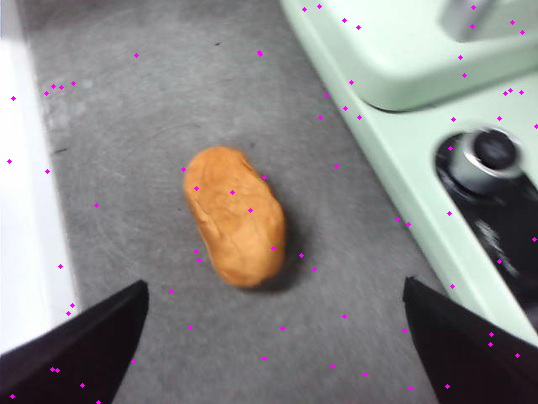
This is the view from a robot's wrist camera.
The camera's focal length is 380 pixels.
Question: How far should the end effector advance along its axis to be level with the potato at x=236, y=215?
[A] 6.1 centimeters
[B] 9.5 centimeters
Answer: [B] 9.5 centimeters

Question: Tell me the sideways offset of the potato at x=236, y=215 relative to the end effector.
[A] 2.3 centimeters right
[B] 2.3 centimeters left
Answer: [B] 2.3 centimeters left

